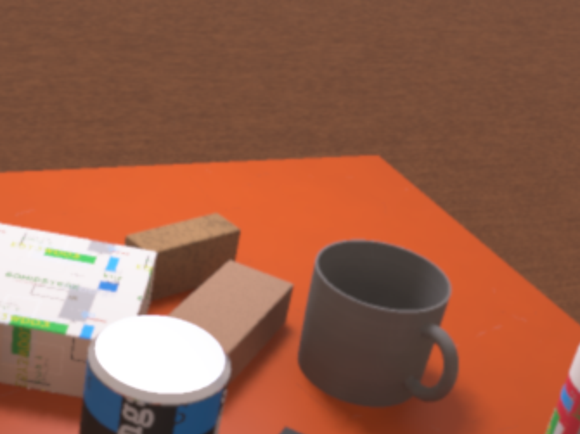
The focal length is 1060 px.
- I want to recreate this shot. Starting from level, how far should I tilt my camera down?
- Approximately 27 deg.
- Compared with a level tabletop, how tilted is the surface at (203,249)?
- Approximately 89 deg.
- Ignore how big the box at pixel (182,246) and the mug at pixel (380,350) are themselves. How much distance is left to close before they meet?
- Approximately 91 mm.
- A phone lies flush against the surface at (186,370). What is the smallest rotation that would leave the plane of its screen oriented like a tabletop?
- Approximately 0 deg.
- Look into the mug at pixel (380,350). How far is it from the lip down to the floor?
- Approximately 74 mm.
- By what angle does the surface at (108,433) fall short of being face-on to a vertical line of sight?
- Approximately 90 deg.
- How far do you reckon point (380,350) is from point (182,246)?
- Approximately 174 mm.
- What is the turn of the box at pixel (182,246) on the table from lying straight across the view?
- Approximately 43 deg.
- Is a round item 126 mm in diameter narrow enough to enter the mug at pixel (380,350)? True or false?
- False.
